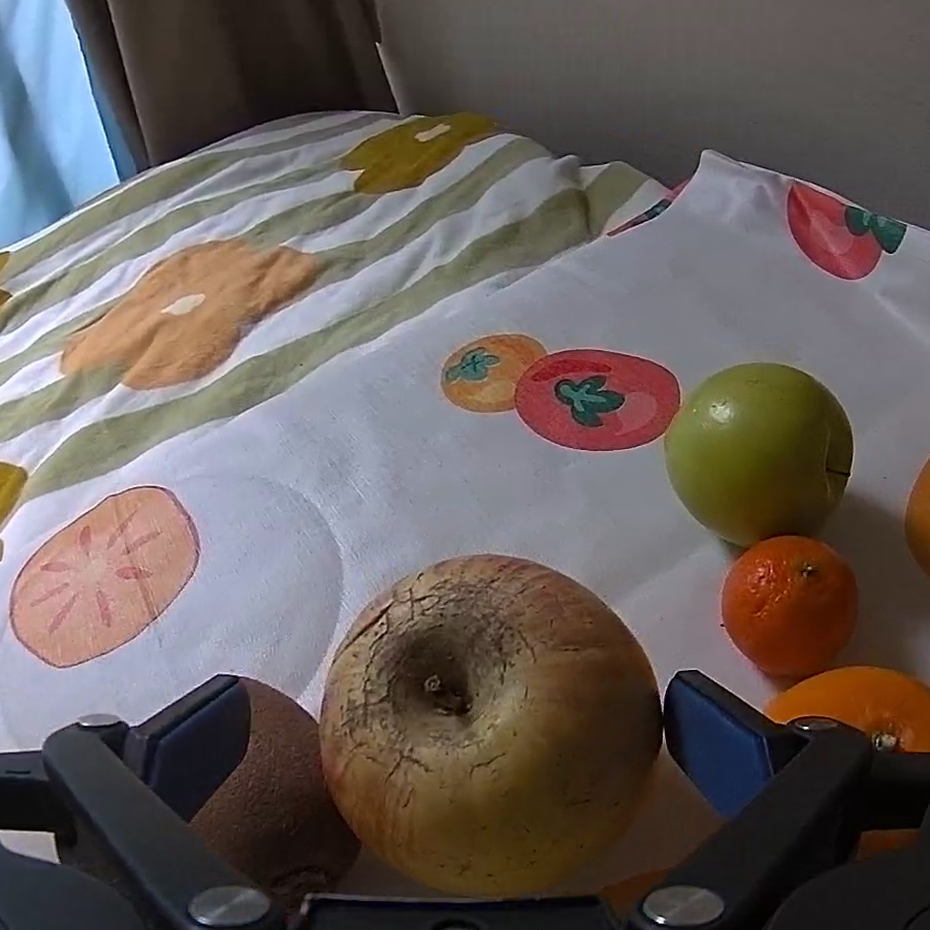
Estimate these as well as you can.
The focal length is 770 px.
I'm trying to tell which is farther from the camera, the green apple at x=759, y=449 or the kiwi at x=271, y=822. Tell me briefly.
the green apple
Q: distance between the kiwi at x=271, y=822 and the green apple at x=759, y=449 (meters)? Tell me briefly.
approx 0.152 m
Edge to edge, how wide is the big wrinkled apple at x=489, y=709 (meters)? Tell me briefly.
0.062 m wide.
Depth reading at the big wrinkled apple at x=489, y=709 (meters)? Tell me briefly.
0.127 m from the camera.
